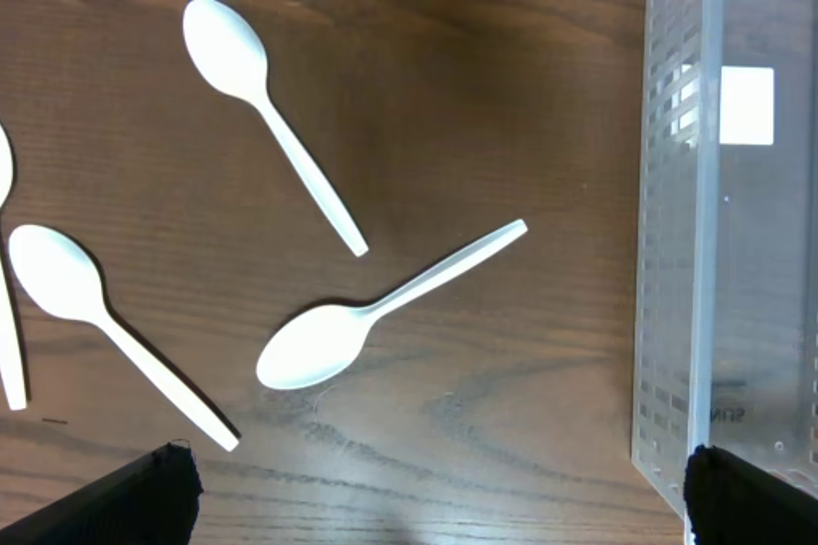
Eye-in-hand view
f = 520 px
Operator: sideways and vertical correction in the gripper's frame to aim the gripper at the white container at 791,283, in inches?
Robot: right 8.3in, down 2.4in
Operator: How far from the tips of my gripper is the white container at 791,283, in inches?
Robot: around 11.9in
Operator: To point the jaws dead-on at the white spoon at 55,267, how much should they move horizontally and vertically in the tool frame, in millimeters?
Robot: left 210mm, down 42mm
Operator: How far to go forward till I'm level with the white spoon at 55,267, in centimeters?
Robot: around 18.9cm
